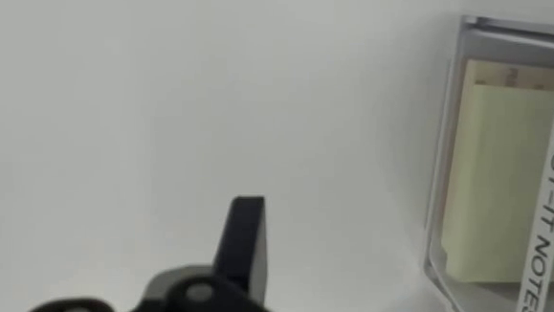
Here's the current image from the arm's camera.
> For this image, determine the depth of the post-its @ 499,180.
Estimated at 254 millimetres.
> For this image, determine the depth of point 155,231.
Estimated at 284 millimetres.
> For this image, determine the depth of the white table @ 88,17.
Estimated at 260 millimetres.
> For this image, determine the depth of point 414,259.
Estimated at 306 millimetres.
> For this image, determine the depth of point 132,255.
Estimated at 285 millimetres.
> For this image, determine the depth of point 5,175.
Estimated at 270 millimetres.
